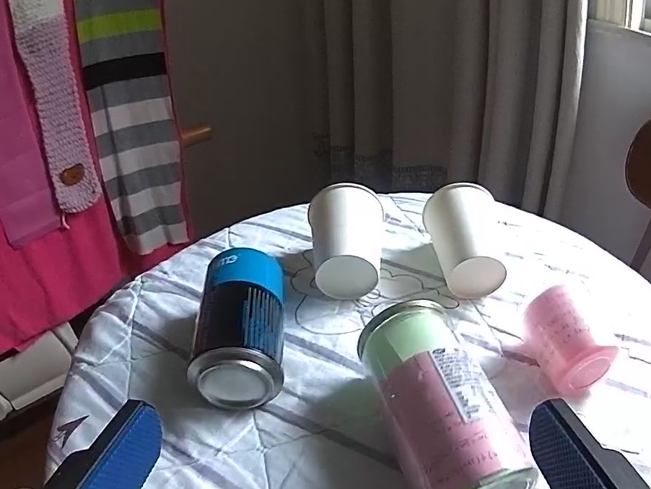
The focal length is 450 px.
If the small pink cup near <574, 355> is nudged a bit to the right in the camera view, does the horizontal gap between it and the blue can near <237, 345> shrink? no
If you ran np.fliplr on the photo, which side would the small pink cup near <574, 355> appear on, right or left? left
